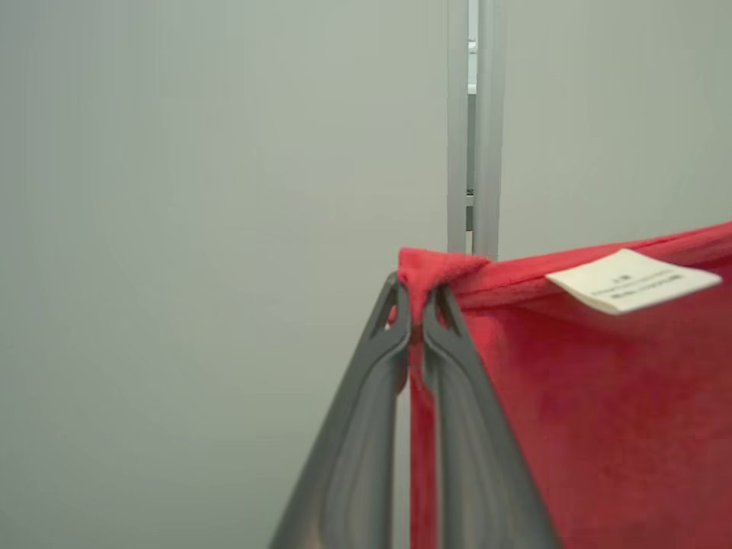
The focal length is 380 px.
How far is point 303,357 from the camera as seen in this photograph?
0.50 m

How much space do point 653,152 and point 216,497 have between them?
0.74 metres

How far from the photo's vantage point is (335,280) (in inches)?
18.77

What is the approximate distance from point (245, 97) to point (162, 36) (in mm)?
100

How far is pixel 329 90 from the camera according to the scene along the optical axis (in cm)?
41.4

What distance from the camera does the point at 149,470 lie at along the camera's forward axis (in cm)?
51.2

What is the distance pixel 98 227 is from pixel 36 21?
215 millimetres

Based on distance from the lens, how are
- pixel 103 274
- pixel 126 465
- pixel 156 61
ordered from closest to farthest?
pixel 156 61, pixel 103 274, pixel 126 465

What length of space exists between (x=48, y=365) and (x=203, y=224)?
9.71 inches

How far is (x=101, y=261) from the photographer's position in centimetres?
44.0

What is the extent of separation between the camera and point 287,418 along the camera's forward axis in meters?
0.52

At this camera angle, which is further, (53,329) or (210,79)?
(53,329)

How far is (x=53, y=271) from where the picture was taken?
43.6cm

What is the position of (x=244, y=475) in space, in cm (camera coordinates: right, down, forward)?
(-16.5, 27.7, 53.3)

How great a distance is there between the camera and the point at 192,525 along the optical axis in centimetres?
54.2

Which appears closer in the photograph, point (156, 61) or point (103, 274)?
point (156, 61)

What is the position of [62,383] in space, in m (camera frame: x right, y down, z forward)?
(-0.358, 0.129, 0.466)

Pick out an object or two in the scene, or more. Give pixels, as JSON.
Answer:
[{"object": "white label", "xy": [632, 281]}]
